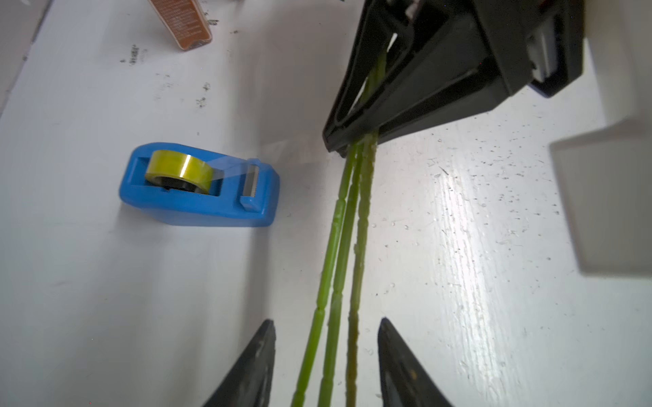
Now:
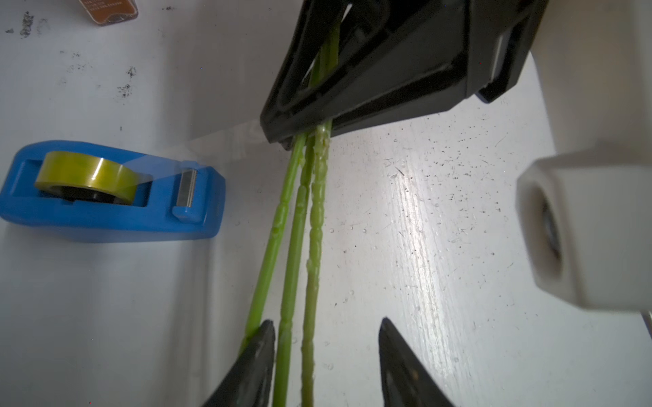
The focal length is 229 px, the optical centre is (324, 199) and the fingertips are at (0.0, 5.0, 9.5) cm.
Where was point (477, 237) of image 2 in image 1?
[530, 240]
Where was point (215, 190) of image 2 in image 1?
[272, 185]
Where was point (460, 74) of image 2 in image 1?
[490, 76]
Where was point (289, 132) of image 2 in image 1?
[344, 141]
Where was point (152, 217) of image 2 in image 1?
[223, 205]
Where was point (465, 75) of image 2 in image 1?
[498, 76]
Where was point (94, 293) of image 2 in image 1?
[179, 266]
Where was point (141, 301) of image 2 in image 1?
[213, 276]
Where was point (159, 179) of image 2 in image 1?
[229, 174]
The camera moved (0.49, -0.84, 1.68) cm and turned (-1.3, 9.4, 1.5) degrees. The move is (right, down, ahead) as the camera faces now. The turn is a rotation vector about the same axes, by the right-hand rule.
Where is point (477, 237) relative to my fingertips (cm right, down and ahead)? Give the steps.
Same point in image 1: (530, 240)
Lens distortion: small
With the camera's turn undone = (530, 240) rotated by (1.3, -9.4, -1.5) degrees = (471, 226)
Parallax in y = 226 - 237 = -11 px
Pixels from centre = 226 - 199 = 27 px
Depth = (focal length * move down - pixels from centre * move ahead) / parallax = (229 * (-0.84) - 27 * 1.68) / (-11) = (-192.36 - 45.36) / (-11) = -237.72 / (-11) = 21.6 cm
Right of the camera ~ 14.5 cm
Down from the camera ~ 3.4 cm
From the fingertips = (right, down, depth) - fingertips = (14.5, 3.4, 21.6) - (0.0, 5.0, 9.5) = (14.5, -1.6, 12.1) cm
Between the fingers? no
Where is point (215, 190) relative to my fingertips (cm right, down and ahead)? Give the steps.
Same point in image 1: (272, 185)
Lens distortion: small
With the camera's turn undone = (272, 185) rotated by (1.3, -9.4, -1.5) degrees = (230, 181)
Parallax in x = 230 - 215 = 15 px
Pixels from centre = 230 - 324 = -94 px
Depth = (focal length * move right - pixels from centre * move ahead) / parallax = (229 * 0.49 - (-94) * 1.68) / 15 = (112.21 - (-157.92)) / 15 = 270.13 / 15 = 18.0 cm
Right of the camera = (x - centre x) * depth / focal length = (215 - 324) * 18.0 / 229 = -8.6 cm
Down from the camera = (y - centre y) * depth / focal length = (190 - 199) * 18.0 / 229 = -0.7 cm
From the fingertips = (right, down, depth) - fingertips = (-8.6, -0.7, 18.0) - (0.0, 5.0, 9.5) = (-8.6, -5.7, 8.5) cm
Between the fingers? no
